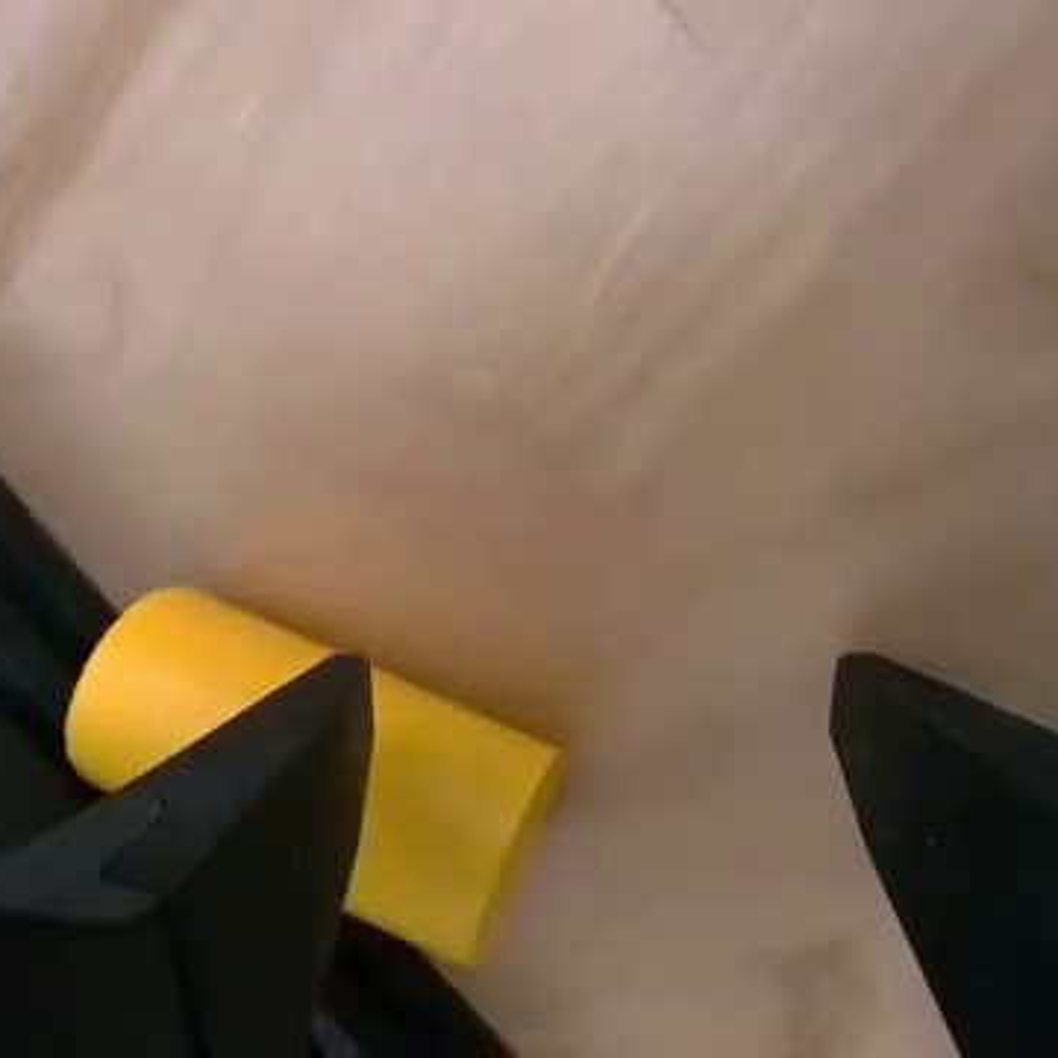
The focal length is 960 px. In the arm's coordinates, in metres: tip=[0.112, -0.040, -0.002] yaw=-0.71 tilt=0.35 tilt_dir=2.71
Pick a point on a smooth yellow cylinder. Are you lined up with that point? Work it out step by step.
Smooth yellow cylinder: pixel (445, 803)
Spot straight below the gripper: (630, 632)
Error right in the picture ≈ -0.017 m
Error up in the picture ≈ -0.015 m
Picture right, in the arm's axes = (cos(yaw), sin(yaw)) = (cos(-0.71), sin(-0.71)) = (0.758, -0.652)
Picture up, in the arm's axes = (-sin(yaw), cos(yaw)) = (0.652, 0.758)
Move = error right × picture right + error up × picture up = -0.017 × (0.758, -0.652) + (-0.015) × (0.652, 0.758) = (-0.023, 0.000) m
Goal = tip + move = (0.112, -0.040) + (-0.023, 0.000) = (0.089, -0.040) m
Distance to move = √((-0.023)² + 0.000²) = 0.023 m
Lined up (within 0.02 m)? 0.023 ≥ 0.02, so no
